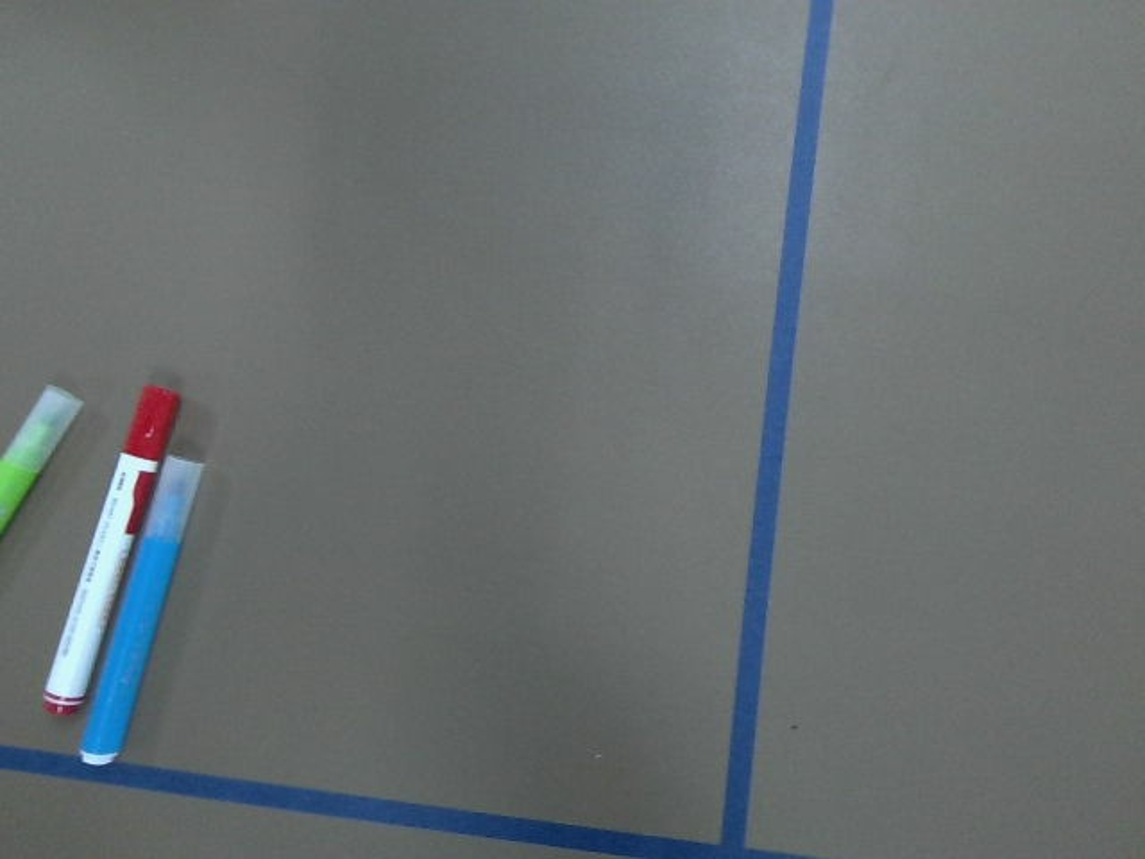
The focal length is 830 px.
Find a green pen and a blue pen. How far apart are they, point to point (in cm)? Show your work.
Green pen: pixel (49, 419), depth: about 35.9 cm
Blue pen: pixel (161, 544), depth: about 35.1 cm
Gap across the image: about 7.5 cm
Depth gap = 35.9 - 35.1 = 0.8 cm
Straight-line distance = sqrt(gap across the image^2 + depth gap^2) = sqrt(7.5^2 + 0.8^2) = 7.5 cm
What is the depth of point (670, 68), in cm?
37.3
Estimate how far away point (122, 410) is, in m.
0.37
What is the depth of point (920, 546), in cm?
35.3
